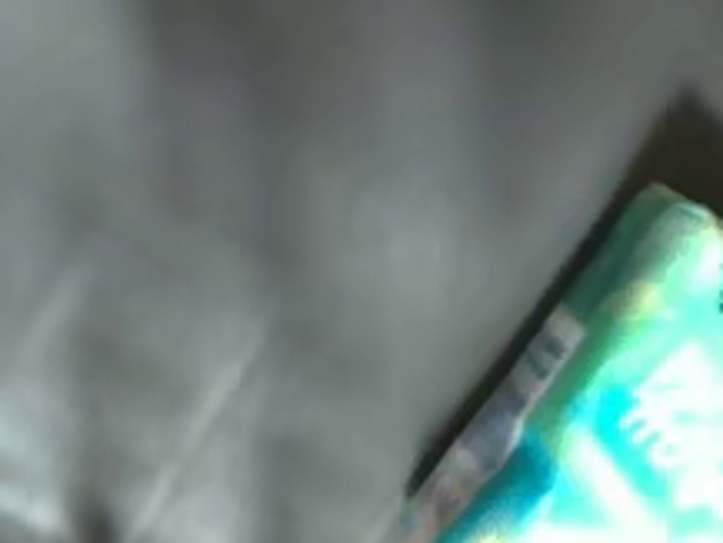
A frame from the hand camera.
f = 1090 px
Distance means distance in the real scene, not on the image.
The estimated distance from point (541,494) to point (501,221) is 4.6 cm.
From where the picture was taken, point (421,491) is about 19.0 cm away.
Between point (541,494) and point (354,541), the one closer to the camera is point (541,494).
